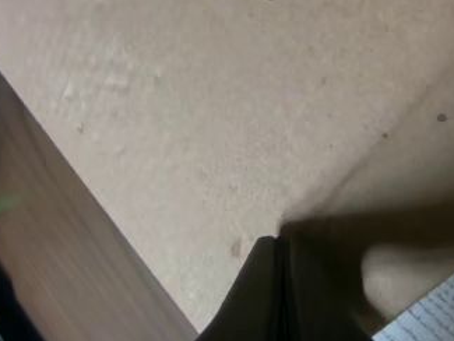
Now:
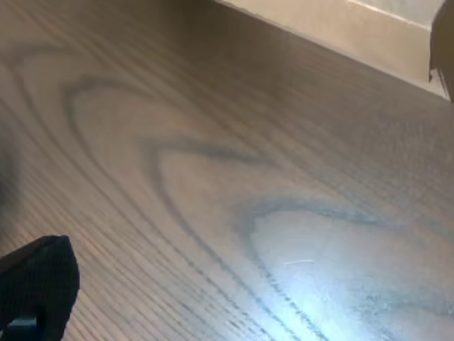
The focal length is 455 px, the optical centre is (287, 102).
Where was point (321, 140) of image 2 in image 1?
hidden
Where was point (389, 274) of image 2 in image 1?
out of view
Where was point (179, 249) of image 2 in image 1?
[136, 295]
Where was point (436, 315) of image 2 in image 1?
out of view
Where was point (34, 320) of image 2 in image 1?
on the gripper
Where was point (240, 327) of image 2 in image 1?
out of view
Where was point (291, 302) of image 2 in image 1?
out of view
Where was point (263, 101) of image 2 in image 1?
hidden
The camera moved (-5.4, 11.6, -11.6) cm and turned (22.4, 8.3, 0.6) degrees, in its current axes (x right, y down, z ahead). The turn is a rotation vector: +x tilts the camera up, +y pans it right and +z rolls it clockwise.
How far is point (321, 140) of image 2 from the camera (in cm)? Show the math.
Match in image 1: hidden, so can't triangulate
Depth ≈ 29.4 cm
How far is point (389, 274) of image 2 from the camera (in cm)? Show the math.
Match in image 1: out of view, so can't triangulate
Depth ≈ 25.9 cm
